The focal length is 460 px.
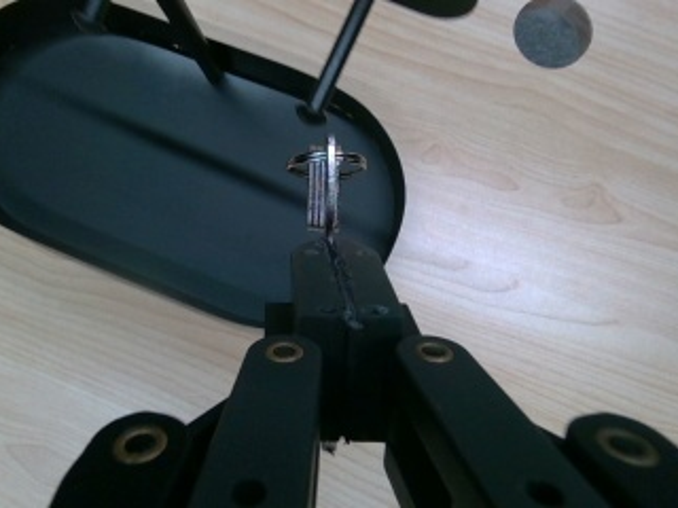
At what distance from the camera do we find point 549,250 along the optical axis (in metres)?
0.302

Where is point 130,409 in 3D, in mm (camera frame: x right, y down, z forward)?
(-134, 100, 284)

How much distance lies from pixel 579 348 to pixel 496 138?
0.141 m

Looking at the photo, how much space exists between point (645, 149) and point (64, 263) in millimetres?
379

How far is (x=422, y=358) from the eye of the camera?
0.249 ft

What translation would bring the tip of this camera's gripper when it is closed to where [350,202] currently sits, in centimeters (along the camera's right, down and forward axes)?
(0.9, -3.9, 18.2)

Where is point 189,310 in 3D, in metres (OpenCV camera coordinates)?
(-0.096, 0.036, 0.288)

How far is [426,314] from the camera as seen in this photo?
295 millimetres

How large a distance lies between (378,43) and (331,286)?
0.251m

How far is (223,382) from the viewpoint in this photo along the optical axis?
287mm

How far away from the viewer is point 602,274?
0.303 meters

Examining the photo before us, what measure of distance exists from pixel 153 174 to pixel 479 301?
224mm

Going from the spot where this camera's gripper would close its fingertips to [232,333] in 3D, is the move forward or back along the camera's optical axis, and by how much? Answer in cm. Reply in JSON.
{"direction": "forward", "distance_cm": 17.6}

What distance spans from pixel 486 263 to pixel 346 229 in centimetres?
9.0

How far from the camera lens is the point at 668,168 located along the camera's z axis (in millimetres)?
308

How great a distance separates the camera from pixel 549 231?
30.2cm

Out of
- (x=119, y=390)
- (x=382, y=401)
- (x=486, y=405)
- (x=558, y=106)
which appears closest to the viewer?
(x=486, y=405)

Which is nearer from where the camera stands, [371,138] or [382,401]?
[382,401]

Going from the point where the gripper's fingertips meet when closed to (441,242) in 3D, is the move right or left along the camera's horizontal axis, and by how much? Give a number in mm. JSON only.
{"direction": "right", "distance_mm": 66}

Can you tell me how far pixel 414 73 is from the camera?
303mm

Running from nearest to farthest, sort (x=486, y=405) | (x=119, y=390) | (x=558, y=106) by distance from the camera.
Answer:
(x=486, y=405)
(x=119, y=390)
(x=558, y=106)

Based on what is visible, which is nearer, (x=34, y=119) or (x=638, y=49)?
(x=34, y=119)

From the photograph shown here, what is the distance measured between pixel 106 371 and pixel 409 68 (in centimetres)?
27.7

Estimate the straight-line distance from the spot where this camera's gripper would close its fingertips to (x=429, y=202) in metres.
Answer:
0.199

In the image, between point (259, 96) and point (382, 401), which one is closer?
point (382, 401)

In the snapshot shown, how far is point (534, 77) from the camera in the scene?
12.10 inches

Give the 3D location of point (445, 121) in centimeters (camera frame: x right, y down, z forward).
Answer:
(6.8, -8.5, 30.3)
